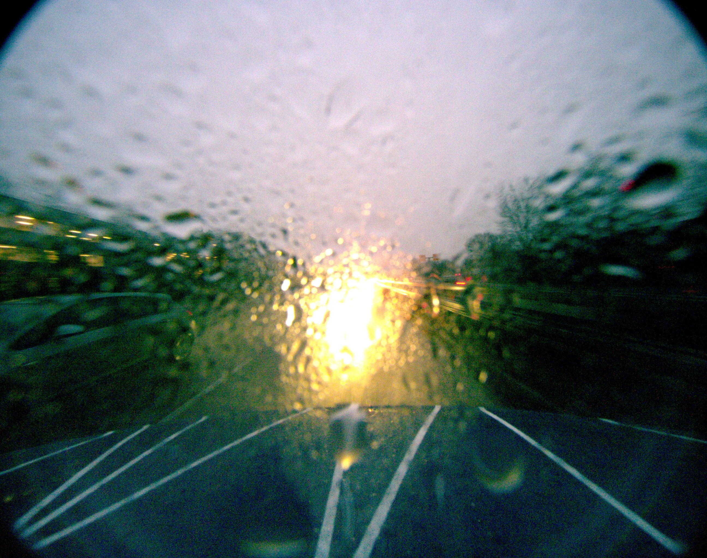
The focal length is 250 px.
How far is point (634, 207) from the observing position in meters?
21.6

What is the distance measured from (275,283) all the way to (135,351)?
63.1 meters

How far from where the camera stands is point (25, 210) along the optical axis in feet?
49.0

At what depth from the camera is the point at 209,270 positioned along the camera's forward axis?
32.9 meters

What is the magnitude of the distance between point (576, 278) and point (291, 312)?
26470mm

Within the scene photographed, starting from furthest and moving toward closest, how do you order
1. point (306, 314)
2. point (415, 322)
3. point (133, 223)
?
1. point (133, 223)
2. point (306, 314)
3. point (415, 322)

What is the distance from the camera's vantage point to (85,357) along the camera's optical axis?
3.24m

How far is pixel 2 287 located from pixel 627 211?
44940 mm

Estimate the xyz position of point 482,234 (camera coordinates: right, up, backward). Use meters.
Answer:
(34.16, 12.56, -66.19)

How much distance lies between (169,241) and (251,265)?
1836cm

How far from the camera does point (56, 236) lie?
18576mm

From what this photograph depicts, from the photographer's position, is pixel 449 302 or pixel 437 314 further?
pixel 437 314

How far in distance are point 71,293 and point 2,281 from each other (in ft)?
24.4

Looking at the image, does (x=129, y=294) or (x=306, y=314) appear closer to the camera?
(x=306, y=314)

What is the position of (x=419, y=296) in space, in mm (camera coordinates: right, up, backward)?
(3586, -804, -13694)

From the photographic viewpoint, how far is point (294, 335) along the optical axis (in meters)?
7.78

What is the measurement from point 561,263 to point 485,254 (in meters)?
35.5

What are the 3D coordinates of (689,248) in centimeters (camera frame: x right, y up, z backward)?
(2247, 220, -1665)

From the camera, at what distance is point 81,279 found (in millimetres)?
18110

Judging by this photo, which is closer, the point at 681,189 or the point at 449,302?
the point at 449,302

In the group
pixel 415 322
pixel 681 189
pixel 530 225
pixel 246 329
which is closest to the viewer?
pixel 246 329

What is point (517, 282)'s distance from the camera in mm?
33700

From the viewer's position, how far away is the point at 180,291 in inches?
1040
